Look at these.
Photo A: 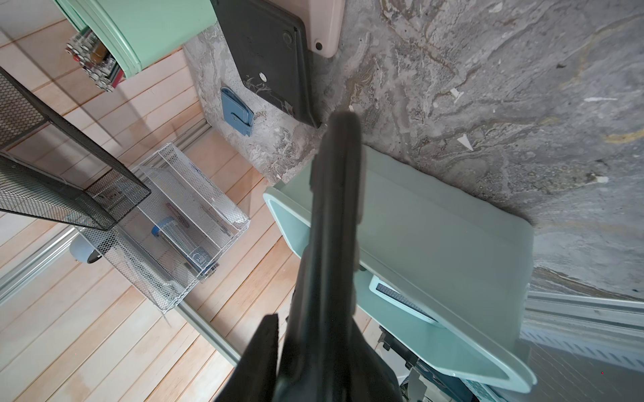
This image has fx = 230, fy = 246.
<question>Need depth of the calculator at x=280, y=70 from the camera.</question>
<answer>About 26.0 cm from the camera.</answer>
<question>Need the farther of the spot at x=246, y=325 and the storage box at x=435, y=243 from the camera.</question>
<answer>Farther: the spot at x=246, y=325</answer>
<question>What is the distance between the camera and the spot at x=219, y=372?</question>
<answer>65.3 cm or so.</answer>
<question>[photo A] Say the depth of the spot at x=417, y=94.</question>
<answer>I'd estimate 22.2 cm.</answer>
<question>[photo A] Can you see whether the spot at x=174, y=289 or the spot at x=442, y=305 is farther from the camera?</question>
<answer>The spot at x=174, y=289 is farther.</answer>
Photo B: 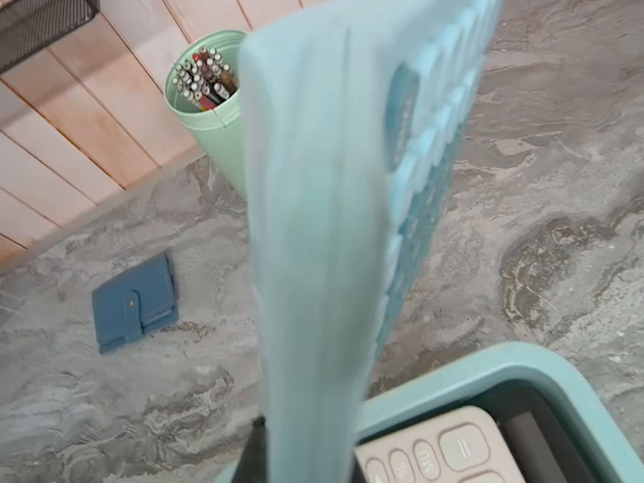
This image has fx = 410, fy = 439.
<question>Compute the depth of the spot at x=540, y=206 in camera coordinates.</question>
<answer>It's about 38.7 cm away.</answer>
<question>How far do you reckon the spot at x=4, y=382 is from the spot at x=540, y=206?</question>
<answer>63.3 cm or so.</answer>
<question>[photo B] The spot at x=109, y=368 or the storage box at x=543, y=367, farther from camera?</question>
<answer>The spot at x=109, y=368 is farther.</answer>
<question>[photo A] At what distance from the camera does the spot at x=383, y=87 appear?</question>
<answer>24.0 cm, roughly.</answer>
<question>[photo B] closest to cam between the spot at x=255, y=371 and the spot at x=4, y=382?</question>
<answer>The nearer one is the spot at x=255, y=371.</answer>
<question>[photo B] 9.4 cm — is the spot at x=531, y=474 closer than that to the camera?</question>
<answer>nope</answer>
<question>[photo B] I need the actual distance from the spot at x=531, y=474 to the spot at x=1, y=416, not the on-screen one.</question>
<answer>That's roughly 55.7 cm.</answer>
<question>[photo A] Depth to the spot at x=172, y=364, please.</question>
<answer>Looks like 63.4 cm.</answer>
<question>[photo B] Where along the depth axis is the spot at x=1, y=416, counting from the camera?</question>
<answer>Close to 47.4 cm.</answer>
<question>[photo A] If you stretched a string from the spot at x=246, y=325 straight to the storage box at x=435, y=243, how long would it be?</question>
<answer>It comes to 66.8 cm.</answer>
